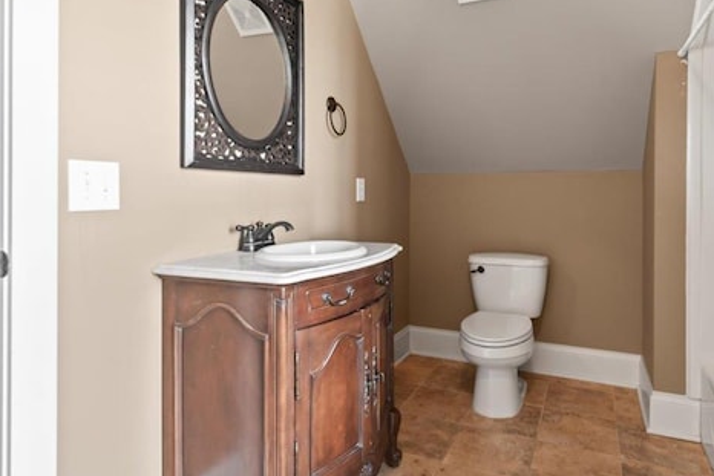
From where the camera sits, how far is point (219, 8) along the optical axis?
1489 mm

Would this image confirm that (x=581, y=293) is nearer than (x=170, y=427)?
No

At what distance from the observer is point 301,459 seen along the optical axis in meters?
1.23

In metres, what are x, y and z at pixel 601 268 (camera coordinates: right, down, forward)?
(1.48, 0.18, 2.53)

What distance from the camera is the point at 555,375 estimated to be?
2.64m

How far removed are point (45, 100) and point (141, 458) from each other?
0.97 m

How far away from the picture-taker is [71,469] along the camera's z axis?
1.16 meters

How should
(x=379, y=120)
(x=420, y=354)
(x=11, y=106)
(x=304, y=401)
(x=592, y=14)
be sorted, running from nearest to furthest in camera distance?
(x=11, y=106) → (x=304, y=401) → (x=592, y=14) → (x=379, y=120) → (x=420, y=354)

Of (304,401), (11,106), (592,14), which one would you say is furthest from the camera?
(592,14)

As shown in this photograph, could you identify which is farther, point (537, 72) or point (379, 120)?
point (379, 120)

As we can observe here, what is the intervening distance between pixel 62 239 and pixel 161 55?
0.59 meters

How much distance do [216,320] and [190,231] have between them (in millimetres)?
335

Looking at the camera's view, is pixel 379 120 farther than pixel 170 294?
Yes

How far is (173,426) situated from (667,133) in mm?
2280

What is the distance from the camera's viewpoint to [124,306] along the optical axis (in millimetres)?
1249

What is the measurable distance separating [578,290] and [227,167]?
2.16 meters

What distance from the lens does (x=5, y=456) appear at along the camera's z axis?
1.05 meters

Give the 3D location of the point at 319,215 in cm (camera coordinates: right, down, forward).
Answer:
(-17, -11, 206)

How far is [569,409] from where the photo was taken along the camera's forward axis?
2211 millimetres

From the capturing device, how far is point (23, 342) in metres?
1.04

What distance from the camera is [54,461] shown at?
112 centimetres

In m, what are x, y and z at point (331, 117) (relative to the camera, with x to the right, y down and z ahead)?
(-0.12, -0.59, 2.12)

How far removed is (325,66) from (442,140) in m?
0.95
